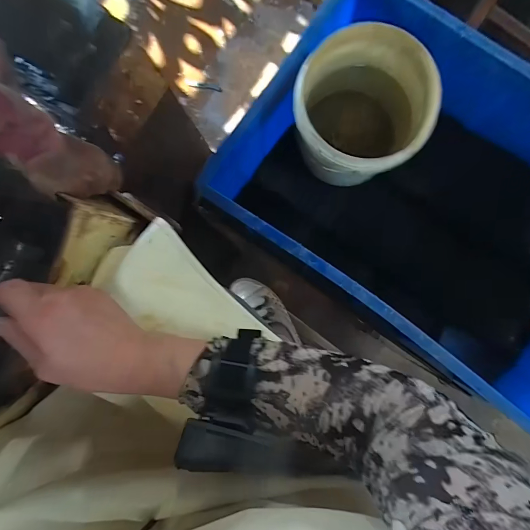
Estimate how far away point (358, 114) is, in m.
0.372
